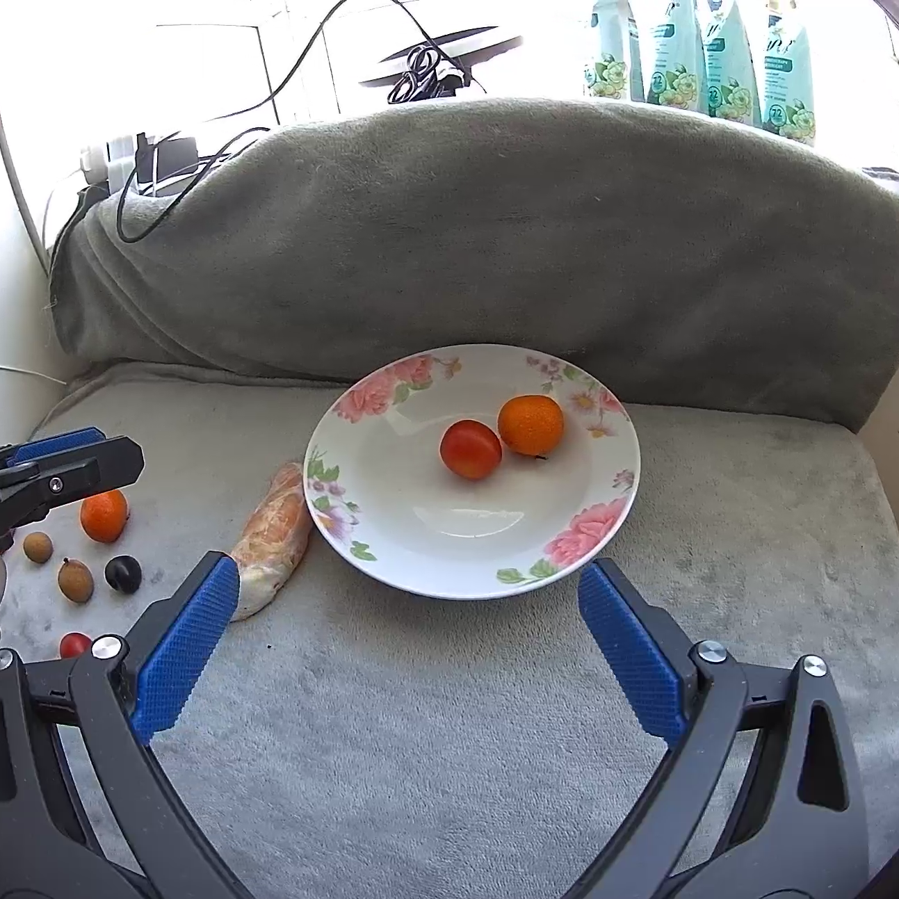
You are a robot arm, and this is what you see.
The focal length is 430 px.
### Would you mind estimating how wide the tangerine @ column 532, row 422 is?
0.037 m

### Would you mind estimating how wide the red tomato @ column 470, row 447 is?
0.032 m

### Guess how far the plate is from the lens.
0.212 m

